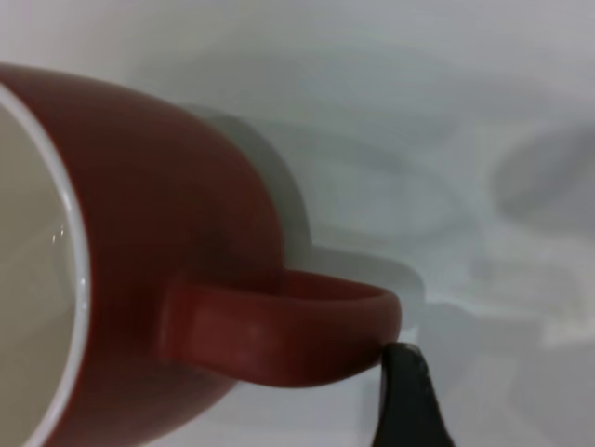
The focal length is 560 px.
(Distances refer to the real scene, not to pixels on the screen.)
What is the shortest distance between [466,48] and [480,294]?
5.9cm

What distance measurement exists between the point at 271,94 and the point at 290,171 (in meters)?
0.021

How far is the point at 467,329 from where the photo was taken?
0.139 meters

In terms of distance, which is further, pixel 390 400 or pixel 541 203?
pixel 541 203

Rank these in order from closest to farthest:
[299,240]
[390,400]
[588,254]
[390,400], [588,254], [299,240]

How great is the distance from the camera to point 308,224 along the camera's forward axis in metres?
0.151

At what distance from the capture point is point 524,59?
0.131m

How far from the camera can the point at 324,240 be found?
14.8 centimetres

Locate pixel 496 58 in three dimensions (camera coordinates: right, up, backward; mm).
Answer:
(48, 40, -133)

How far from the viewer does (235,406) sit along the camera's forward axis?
154mm

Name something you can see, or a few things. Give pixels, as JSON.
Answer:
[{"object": "handle", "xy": [288, 335]}]

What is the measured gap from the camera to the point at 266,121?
0.152 meters

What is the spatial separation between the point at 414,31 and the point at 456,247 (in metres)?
0.054

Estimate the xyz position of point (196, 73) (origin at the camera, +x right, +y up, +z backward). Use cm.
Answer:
(-2.6, 4.3, -15.6)

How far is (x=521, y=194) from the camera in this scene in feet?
0.440

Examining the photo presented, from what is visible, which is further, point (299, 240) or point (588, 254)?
point (299, 240)

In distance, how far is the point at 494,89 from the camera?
0.134m
